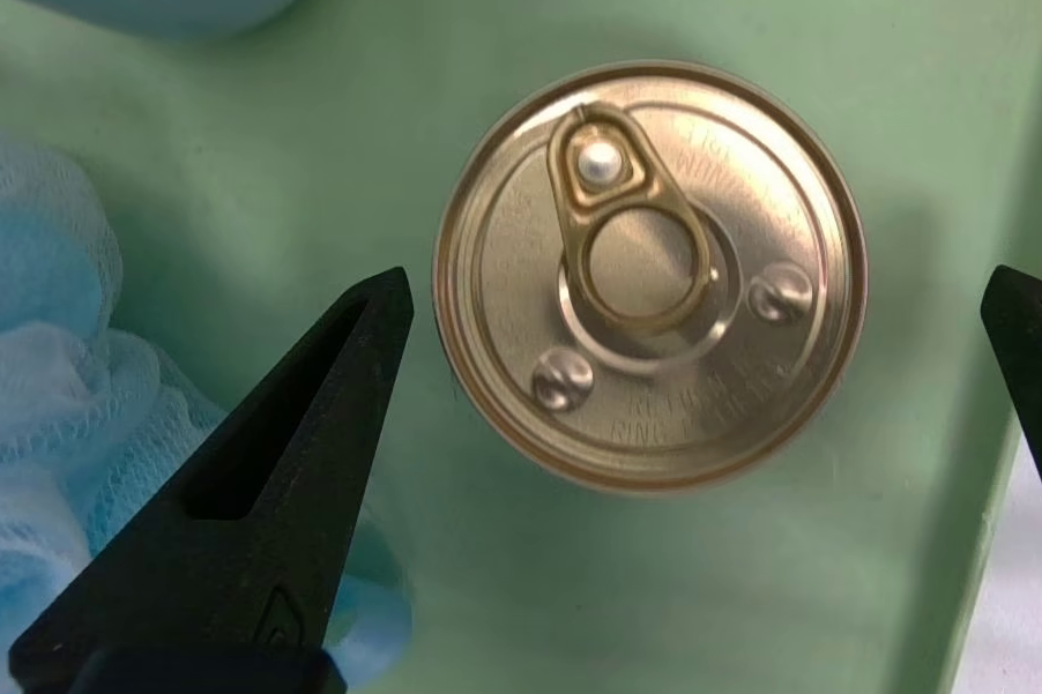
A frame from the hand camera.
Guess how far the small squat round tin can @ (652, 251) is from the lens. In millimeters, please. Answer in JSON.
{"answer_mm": 117}
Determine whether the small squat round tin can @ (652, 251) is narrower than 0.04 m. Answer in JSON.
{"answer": false}
